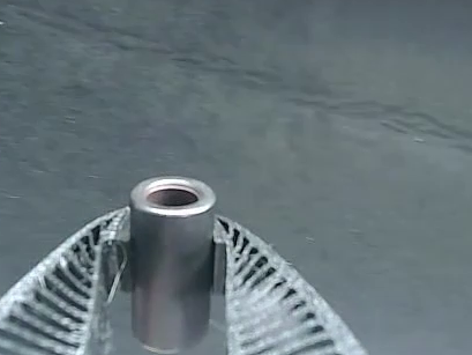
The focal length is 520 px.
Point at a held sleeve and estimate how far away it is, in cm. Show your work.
Pixel: (172, 274)
Edge pixels: (167, 353), (173, 177)
Apparent span = √((173 - 167)² + (353 - 177)²) = 176 px
True span ≈ 4.3 cm
Depth = focal length · true span / apparent span = 520 · 4.3 / 176 = 12.7 cm
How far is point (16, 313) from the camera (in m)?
0.094
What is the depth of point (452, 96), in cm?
36.5
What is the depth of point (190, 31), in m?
0.332
